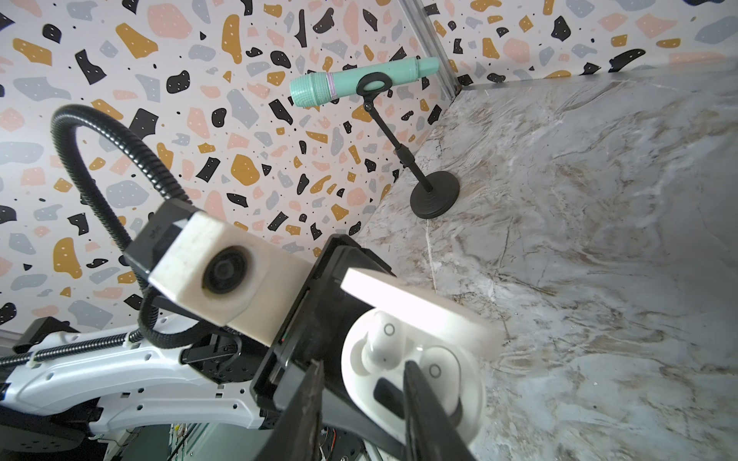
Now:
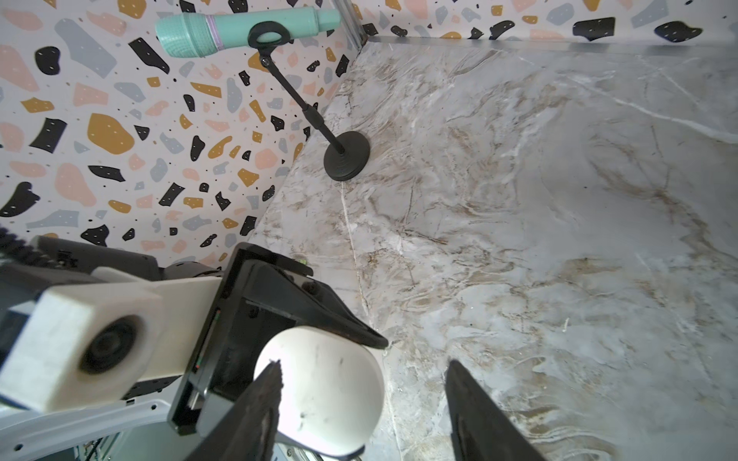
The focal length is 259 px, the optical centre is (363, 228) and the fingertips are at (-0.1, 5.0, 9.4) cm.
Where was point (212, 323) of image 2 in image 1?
[301, 301]
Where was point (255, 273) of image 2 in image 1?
[345, 255]
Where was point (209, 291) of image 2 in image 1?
[304, 269]
